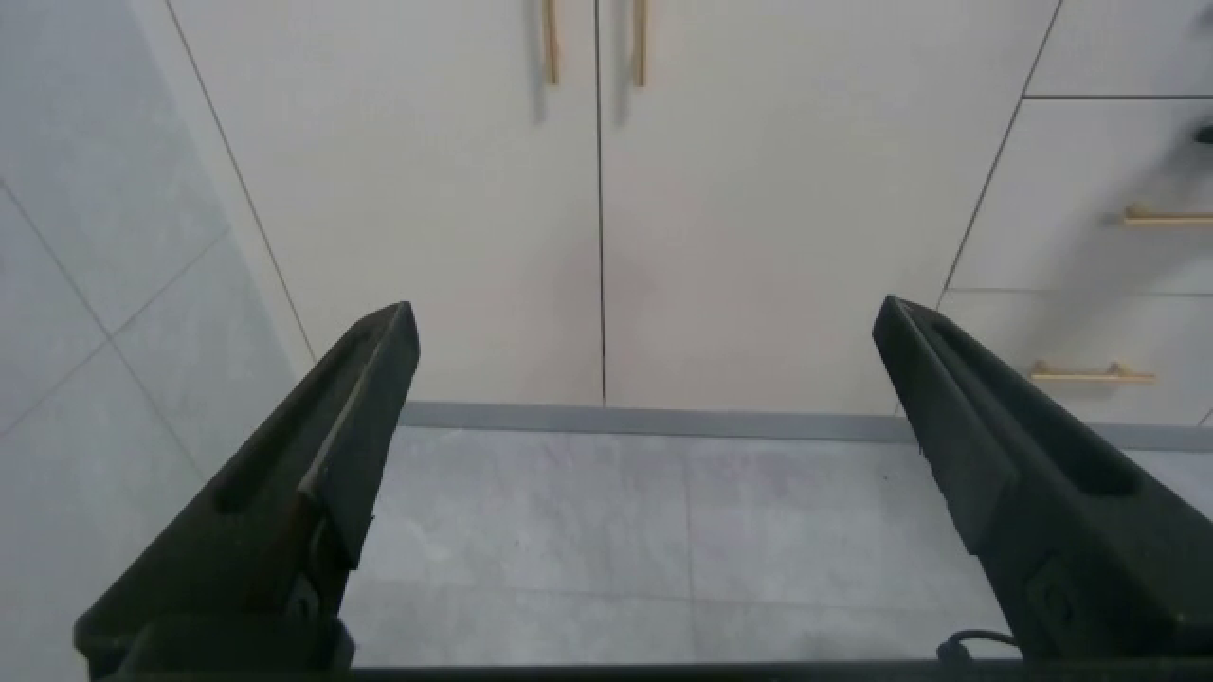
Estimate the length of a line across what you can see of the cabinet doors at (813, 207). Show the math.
Physical span ~ 42.2 cm
Edge pixels: (605, 207), (973, 207)
Apparent span = 973 - 605 = 368 px
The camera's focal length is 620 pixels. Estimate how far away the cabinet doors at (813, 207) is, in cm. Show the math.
Distance = focal length * physical span / apparent span = 620 * 42.2 / 368 = 71.1 cm
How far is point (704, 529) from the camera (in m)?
0.900
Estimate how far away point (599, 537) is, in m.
0.896
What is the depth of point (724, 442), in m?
1.019
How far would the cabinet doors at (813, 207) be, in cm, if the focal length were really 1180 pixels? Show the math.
Distance = focal length * physical span / apparent span = 1180 * 42.2 / 368 = 135.3 cm
